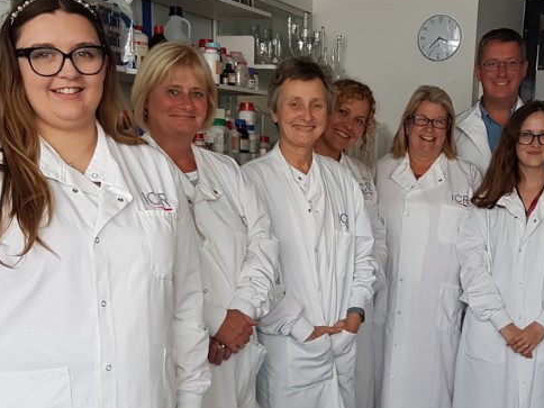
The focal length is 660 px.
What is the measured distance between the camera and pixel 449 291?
7.95 ft

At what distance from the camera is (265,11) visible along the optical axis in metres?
3.58

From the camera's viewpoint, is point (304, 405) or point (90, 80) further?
point (304, 405)

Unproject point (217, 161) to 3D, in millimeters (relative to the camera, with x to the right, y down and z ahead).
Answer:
(-151, -120, 1868)

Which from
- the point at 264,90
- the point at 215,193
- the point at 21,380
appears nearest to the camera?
the point at 21,380

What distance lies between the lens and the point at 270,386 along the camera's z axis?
6.49 feet

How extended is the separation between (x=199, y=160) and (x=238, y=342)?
505 millimetres

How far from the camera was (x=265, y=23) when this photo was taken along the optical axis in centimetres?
371

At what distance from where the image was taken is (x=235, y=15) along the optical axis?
3.31m

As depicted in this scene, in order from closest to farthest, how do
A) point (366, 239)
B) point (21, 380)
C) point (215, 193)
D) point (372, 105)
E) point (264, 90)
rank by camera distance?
1. point (21, 380)
2. point (215, 193)
3. point (366, 239)
4. point (372, 105)
5. point (264, 90)

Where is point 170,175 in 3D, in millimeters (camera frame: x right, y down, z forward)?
(-197, -55, 1307)

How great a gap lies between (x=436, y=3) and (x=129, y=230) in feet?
10.6

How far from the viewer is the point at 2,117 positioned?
1.11 meters

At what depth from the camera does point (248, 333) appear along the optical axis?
1.73 meters

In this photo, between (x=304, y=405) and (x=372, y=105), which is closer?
(x=304, y=405)

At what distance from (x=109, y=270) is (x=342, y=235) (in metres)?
1.06

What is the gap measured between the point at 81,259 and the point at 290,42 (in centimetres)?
295

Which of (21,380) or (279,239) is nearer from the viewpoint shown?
(21,380)

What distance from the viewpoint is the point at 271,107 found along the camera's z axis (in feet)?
6.85

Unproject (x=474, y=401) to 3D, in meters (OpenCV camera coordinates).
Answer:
(0.71, 0.70, 2.27)

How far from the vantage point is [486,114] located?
279 centimetres

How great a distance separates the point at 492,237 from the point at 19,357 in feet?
5.46

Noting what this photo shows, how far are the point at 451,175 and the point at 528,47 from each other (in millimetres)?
2771
